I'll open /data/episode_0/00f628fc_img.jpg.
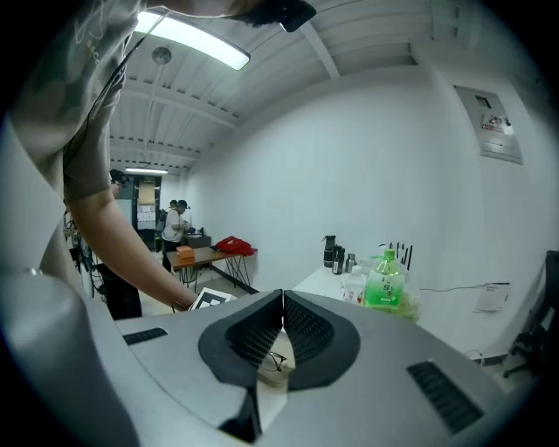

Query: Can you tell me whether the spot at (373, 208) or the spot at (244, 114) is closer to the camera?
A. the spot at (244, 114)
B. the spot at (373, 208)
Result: B
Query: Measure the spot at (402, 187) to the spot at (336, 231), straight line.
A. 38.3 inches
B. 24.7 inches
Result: B
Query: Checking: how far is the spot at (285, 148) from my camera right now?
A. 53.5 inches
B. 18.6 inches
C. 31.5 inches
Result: A
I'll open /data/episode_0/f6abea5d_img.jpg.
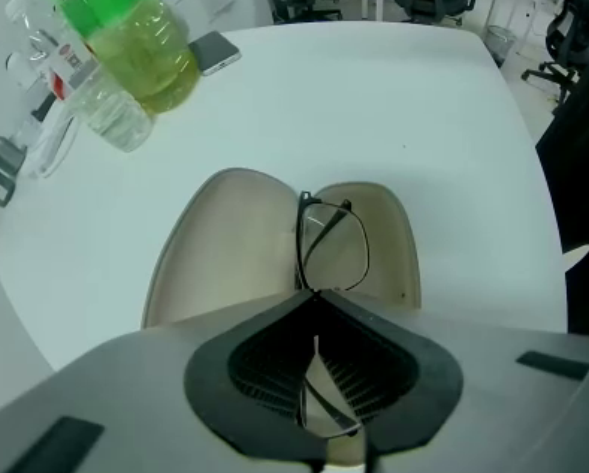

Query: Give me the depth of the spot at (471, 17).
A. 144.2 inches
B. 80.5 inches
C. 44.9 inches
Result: C
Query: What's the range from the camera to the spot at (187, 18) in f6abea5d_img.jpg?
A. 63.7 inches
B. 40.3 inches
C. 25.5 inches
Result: C
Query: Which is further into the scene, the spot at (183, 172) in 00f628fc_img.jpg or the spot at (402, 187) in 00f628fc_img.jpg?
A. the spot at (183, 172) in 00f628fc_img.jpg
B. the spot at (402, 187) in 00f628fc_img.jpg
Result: A
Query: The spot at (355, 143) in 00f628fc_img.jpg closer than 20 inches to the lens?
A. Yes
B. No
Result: B
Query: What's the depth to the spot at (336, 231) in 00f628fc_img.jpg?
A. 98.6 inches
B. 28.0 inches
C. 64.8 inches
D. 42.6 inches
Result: D
